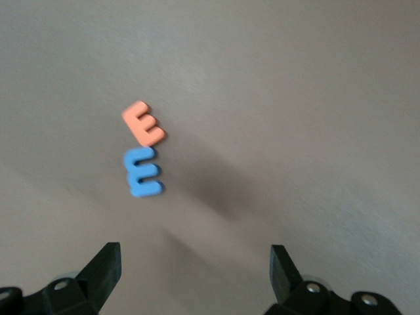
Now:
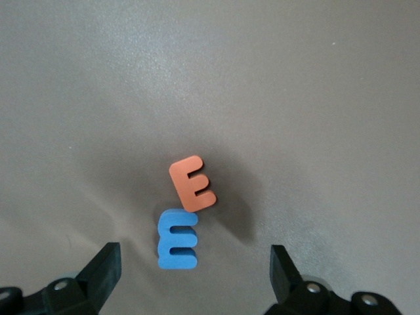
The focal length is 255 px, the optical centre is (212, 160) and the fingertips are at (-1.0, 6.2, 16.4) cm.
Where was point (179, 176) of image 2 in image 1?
[131, 119]
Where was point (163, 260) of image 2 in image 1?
[133, 189]
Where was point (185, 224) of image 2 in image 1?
[145, 157]
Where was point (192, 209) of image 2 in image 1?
[146, 143]
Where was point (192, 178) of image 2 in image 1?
[142, 119]
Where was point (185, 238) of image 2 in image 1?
[148, 169]
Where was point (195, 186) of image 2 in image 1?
[145, 125]
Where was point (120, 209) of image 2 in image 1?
[91, 155]
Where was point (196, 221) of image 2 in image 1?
[153, 154]
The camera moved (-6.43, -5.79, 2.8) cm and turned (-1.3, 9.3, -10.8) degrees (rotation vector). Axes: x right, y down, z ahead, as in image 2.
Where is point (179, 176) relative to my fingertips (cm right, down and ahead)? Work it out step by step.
In image 1: (131, 119)
Lens distortion: small
With the camera's turn undone = (131, 119) rotated by (1.3, -9.3, 10.8) degrees = (93, 91)
Parallax in x = 93 − 179 = -86 px
Pixels from centre = 93 − 212 = -119 px
Depth = (focal length × move right − pixels from centre × move ahead) / parallax = (255 × (-6.43) − (-119) × 2.8) / (-86) = (-1639.65 − (-333.2)) / (-86) = -1306.45 / (-86) = 15.2 cm
Right of the camera = (x − centre x) × depth / focal length = (179 − 212) × 15.2 / 255 = -2.0 cm
Down from the camera = (y − centre y) × depth / focal length = (176 − 160) × 15.2 / 255 = 1.0 cm
From the fingertips = (right, down, depth) − fingertips = (-2.0, 1.0, 15.2) − (-1.0, 6.2, 16.4) = (-1.0, -5.2, -1.2) cm
Between the fingers? no
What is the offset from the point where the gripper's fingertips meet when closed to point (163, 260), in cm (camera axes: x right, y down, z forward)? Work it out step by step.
In image 1: (133, 189)
Lens distortion: small
With the camera's turn undone = (133, 189) rotated by (1.3, -9.3, 10.8) degrees = (81, 165)
Parallax in y = 165 − 260 = -95 px
Pixels from centre = 165 − 160 = 5 px
Depth = (focal length × move down − pixels from centre × move ahead) / parallax = (255 × (-5.79) − 5 × 2.8) / (-95) = (-1476.45 − 14) / (-95) = -1490.45 / (-95) = 15.7 cm
Right of the camera = (x − centre x) × depth / focal length = (163 − 212) × 15.7 / 255 = -3.0 cm
Down from the camera = (y − centre y) × depth / focal length = (260 − 160) × 15.7 / 255 = 6.2 cm
From the fingertips = (right, down, depth) − fingertips = (-3.0, 6.2, 15.7) − (-1.0, 6.2, 16.4) = (-2.0, 0.0, -0.7) cm
Between the fingers? yes
